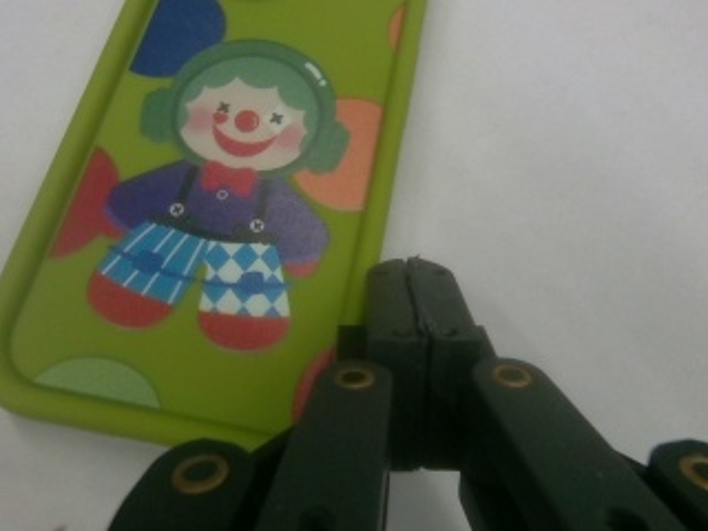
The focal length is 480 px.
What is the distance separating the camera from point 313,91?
123 millimetres

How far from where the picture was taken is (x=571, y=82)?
5.57 inches

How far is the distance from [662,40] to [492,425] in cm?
15.1

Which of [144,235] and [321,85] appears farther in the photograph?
[321,85]

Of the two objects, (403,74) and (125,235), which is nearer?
(125,235)

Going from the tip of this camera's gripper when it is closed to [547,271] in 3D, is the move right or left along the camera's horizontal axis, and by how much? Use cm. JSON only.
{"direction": "right", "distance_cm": 3.9}

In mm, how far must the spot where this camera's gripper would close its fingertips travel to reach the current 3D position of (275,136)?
49

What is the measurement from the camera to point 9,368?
0.311ft

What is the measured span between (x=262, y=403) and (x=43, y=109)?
101mm

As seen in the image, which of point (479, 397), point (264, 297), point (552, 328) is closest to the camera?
point (479, 397)

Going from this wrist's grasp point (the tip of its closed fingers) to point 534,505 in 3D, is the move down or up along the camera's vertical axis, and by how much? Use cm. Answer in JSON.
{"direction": "down", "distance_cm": 1.8}

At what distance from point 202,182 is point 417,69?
0.076 metres

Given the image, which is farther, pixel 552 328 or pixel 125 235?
pixel 552 328

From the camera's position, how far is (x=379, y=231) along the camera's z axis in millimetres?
96

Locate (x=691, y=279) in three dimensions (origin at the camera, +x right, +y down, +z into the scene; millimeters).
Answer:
(89, 4, 125)

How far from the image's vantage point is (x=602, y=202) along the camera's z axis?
13.0 centimetres

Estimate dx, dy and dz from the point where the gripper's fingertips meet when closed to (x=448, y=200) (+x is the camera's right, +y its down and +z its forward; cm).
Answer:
(1.4, -2.4, 1.5)

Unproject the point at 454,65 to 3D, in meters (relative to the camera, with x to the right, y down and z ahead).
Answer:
(0.030, -0.059, 0.140)

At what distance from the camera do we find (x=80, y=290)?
0.090 metres

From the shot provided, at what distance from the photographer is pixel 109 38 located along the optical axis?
0.125 meters

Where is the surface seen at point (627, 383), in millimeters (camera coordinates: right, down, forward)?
(66, 29, 115)

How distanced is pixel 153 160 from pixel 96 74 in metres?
0.043

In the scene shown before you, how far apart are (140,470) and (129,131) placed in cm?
7.2

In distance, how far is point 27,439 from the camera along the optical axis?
0.339 ft

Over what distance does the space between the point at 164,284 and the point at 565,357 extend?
93mm

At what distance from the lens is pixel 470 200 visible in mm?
127

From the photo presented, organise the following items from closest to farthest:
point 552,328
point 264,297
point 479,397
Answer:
1. point 479,397
2. point 264,297
3. point 552,328
